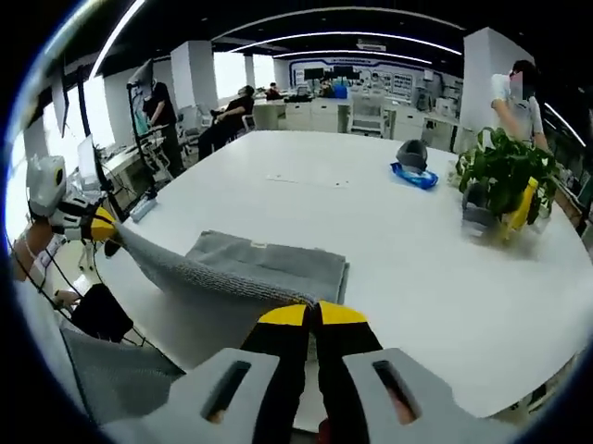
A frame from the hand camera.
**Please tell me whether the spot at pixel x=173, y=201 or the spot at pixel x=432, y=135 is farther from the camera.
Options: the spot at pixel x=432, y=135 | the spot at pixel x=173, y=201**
the spot at pixel x=432, y=135

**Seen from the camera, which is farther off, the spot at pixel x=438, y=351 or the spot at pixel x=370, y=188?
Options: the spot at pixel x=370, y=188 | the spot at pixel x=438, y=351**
the spot at pixel x=370, y=188

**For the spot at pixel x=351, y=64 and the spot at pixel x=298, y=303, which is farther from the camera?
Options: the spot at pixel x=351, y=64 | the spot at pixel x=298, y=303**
the spot at pixel x=351, y=64

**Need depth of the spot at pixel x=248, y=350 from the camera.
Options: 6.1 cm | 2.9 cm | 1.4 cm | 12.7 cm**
6.1 cm

